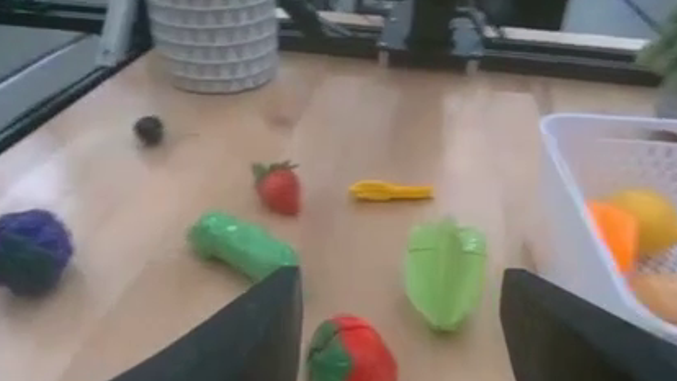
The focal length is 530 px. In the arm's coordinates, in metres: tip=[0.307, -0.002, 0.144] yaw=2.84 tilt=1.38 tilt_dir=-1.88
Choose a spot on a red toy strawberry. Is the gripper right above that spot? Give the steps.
Red toy strawberry: pixel (277, 185)
Spot straight below the gripper: below the image
Error right in the image ~ -0.056 m
Error up in the image ~ 0.255 m
Image right, in the arm's axes = (cos(yaw), sin(yaw)) = (cos(2.84), sin(2.84)) = (-0.955, 0.297)
Image up, in the arm's axes = (-sin(yaw), cos(yaw)) = (-0.297, -0.955)
Move = error right * image right + error up * image up = -0.056 * (-0.955, 0.297) + 0.255 * (-0.297, -0.955) = (-0.022, -0.260) m
Target = tip + move = (0.307, -0.002) + (-0.022, -0.260) = (0.285, -0.262) m
Distance to move = sqrt((-0.022)**2 + (-0.260)**2) = 0.261 m
Lined up (within 0.02 m)? 0.261 >= 0.02, so no
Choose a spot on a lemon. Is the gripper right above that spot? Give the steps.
Lemon: pixel (663, 226)
Spot straight below the gripper: below the image
Error right in the image ~ 0.196 m
Error up in the image ~ 0.200 m
Image right, in the arm's axes = (cos(yaw), sin(yaw)) = (cos(2.84), sin(2.84)) = (-0.955, 0.297)
Image up, in the arm's axes = (-sin(yaw), cos(yaw)) = (-0.297, -0.955)
Move = error right * image right + error up * image up = 0.196 * (-0.955, 0.297) + 0.200 * (-0.297, -0.955) = (-0.247, -0.133) m
Target = tip + move = (0.307, -0.002) + (-0.247, -0.133) = (0.060, -0.135) m
Distance to move = sqrt((-0.247)**2 + (-0.133)**2) = 0.281 m
Lined up (within 0.02 m)? 0.281 >= 0.02, so no
